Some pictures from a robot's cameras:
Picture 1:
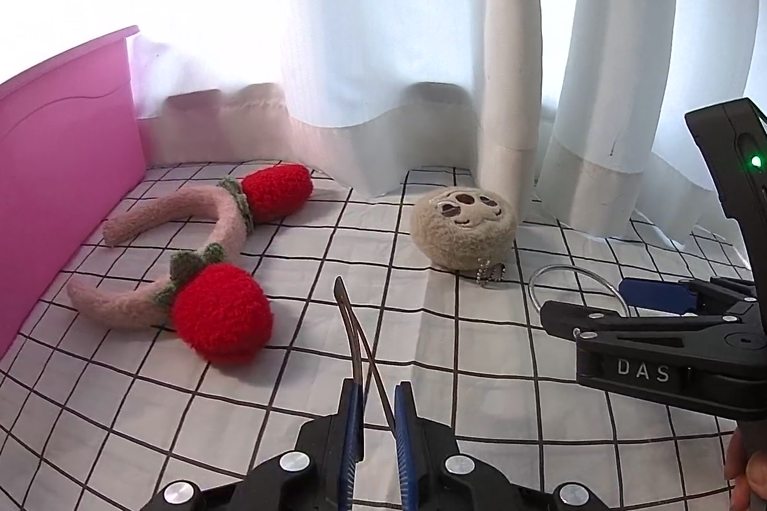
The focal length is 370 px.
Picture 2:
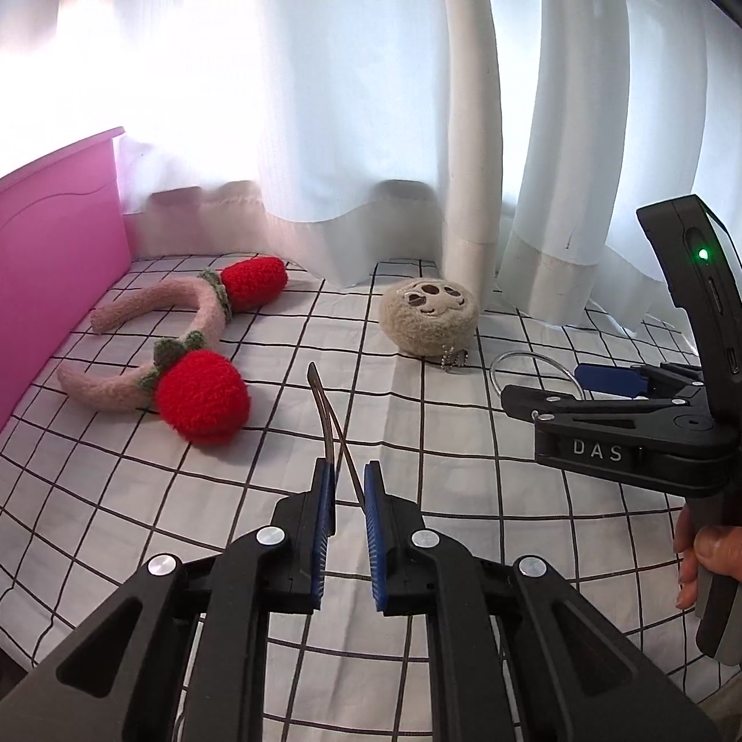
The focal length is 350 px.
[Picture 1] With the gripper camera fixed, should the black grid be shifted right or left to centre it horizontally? Right.
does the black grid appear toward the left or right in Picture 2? Left.
